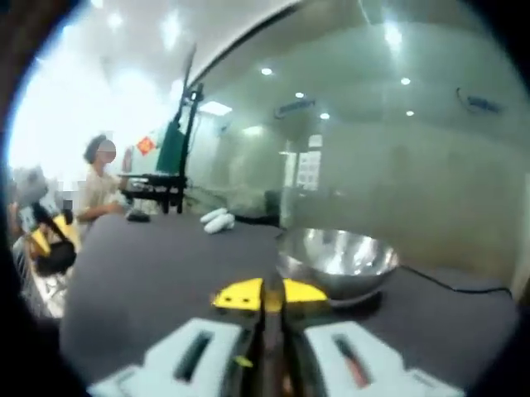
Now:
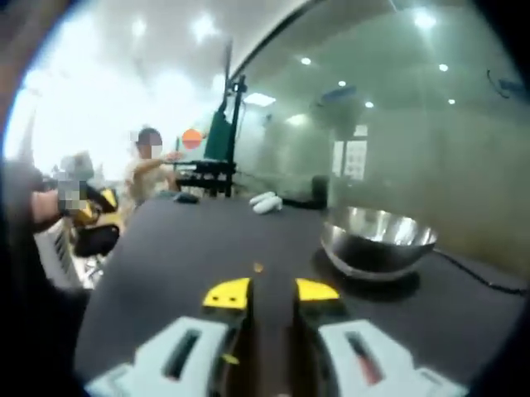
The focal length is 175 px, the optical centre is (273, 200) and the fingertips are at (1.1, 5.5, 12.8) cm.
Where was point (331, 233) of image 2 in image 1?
[287, 263]
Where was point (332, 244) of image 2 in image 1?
[289, 272]
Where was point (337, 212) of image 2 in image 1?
[293, 234]
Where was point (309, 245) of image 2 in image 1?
[265, 266]
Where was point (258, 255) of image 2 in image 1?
[216, 277]
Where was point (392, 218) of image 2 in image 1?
[352, 238]
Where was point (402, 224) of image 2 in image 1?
[362, 244]
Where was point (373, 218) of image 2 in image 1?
[331, 238]
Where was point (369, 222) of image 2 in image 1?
[327, 243]
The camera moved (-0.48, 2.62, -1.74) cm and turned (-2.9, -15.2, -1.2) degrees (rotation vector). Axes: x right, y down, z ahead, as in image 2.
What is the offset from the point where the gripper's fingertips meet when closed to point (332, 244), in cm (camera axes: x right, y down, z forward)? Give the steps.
In image 1: (289, 272)
Lens distortion: too large to triangulate
Depth by eye ≈ 21.0 cm
Right of the camera ≈ 7.5 cm
Down from the camera ≈ 5.6 cm
From the fingertips = (right, down, depth) - fingertips = (7.5, 5.6, 21.0) - (1.1, 5.5, 12.8) = (6.4, 0.1, 8.2) cm
Is that point where the fingertips would close? no
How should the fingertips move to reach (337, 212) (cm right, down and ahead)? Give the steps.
In image 1: (293, 234)
Lens distortion: small
With the camera's turn undone = (293, 234) rotated by (2.9, 15.2, 1.2) degrees = (342, 228)
Disparity in y = 228 - 212 = 16 px
Pixels from centre = 228 - 200 = 28 px
Depth = (focal length · move down - pixels from centre · move ahead) / disparity = (175 · 2.62 - 28 · (-1.74)) / 16 = (458.5 - (-48.72)) / 16 = 507.22 / 16 = 31.7 cm
Right of the camera ≈ 12.2 cm
Down from the camera ≈ 2.4 cm
From the fingertips = (right, down, depth) - fingertips = (12.2, 2.4, 31.7) - (1.1, 5.5, 12.8) = (11.1, -3.1, 18.9) cm
Is that point where the fingertips would close? no
